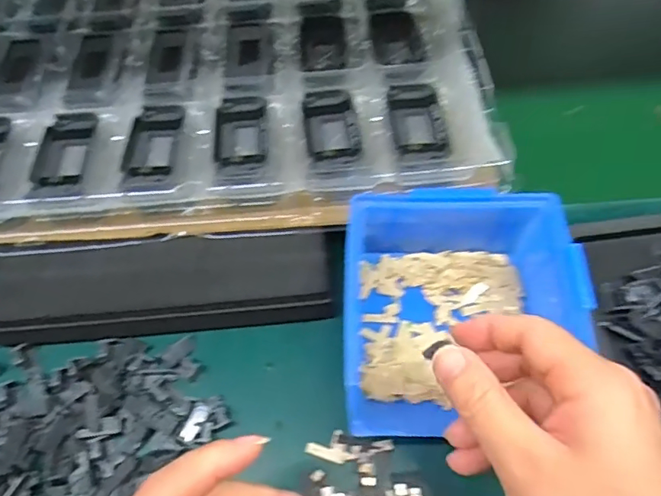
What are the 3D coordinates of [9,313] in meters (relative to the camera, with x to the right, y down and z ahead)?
(-0.191, 0.039, 0.302)

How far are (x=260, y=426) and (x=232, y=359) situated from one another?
0.05 m

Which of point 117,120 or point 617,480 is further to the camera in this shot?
point 117,120

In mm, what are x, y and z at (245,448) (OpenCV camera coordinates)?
(-32, 76, 193)

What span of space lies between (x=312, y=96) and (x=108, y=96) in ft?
0.48

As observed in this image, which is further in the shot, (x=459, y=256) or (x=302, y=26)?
(x=302, y=26)

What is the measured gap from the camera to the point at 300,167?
32.4 centimetres

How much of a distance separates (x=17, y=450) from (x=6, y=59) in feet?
0.95

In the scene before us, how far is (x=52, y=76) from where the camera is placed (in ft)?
1.23

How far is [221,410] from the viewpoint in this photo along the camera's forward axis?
30.2 centimetres

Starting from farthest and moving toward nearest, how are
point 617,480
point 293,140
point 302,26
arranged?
point 302,26 > point 293,140 > point 617,480

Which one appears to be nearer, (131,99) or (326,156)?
(326,156)

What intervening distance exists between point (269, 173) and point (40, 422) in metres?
0.20

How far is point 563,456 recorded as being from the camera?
0.578 feet

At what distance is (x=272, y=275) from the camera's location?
1.030ft

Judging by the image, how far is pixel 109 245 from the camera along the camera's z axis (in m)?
0.34

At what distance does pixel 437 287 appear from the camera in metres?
0.33

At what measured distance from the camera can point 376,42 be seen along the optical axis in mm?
388

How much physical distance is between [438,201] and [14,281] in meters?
0.27

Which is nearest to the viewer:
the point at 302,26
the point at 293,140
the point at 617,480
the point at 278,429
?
the point at 617,480

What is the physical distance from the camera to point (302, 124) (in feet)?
1.13

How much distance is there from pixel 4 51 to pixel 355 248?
0.32m

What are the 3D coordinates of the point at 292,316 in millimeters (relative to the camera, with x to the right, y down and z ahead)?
(-24, 43, 318)
